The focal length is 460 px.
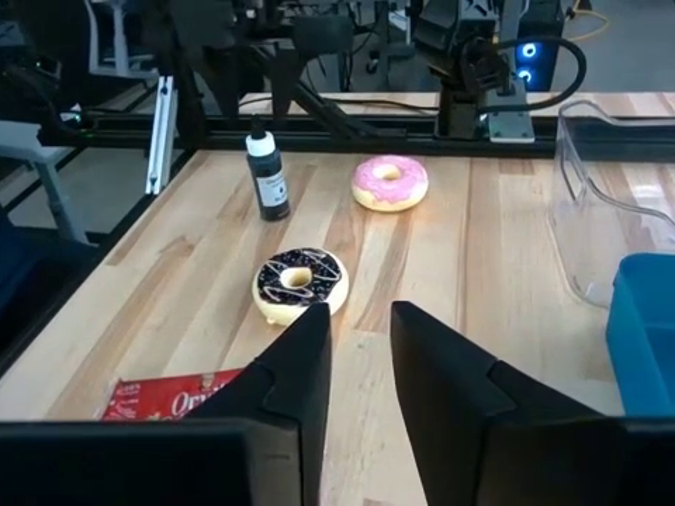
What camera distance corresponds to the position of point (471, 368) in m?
0.072

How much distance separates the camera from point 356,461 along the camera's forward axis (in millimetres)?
301

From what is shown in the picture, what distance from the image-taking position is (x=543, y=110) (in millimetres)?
600

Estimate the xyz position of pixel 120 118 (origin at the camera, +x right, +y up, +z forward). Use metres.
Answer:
(-0.335, 0.207, 0.692)

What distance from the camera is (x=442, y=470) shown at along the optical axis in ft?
0.249

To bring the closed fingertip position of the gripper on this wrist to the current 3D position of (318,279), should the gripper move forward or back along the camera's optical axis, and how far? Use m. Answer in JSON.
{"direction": "forward", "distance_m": 0.281}

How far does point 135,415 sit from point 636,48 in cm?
348.9

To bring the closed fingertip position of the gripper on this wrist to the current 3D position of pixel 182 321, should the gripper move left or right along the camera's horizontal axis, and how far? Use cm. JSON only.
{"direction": "left", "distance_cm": 14.7}

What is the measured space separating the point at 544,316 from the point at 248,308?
0.251 metres

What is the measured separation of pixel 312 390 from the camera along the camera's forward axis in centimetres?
6.8

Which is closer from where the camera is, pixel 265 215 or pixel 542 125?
pixel 265 215

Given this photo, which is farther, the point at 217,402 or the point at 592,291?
the point at 592,291

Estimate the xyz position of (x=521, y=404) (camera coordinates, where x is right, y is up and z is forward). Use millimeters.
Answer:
(25, -20, 62)

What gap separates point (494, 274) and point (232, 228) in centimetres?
27.4

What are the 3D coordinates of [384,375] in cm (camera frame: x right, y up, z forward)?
(3.5, -9.3, 34.7)

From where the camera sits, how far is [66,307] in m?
0.431

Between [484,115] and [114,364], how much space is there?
49.0 centimetres

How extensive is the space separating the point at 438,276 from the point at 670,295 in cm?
17.2

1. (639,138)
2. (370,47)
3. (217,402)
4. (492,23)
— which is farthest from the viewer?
(370,47)

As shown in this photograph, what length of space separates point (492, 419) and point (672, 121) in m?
0.629

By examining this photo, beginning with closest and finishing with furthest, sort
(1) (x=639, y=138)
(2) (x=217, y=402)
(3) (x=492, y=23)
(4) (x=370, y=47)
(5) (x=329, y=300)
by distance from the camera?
(2) (x=217, y=402), (5) (x=329, y=300), (3) (x=492, y=23), (1) (x=639, y=138), (4) (x=370, y=47)

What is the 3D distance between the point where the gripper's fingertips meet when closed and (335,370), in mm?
256

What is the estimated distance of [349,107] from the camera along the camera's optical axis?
2.260 feet

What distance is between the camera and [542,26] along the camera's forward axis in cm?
193.4

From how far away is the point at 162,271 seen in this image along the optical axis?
45.7 cm

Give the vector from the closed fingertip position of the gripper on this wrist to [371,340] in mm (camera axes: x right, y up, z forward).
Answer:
(20, -53, 263)

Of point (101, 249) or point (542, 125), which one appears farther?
point (542, 125)
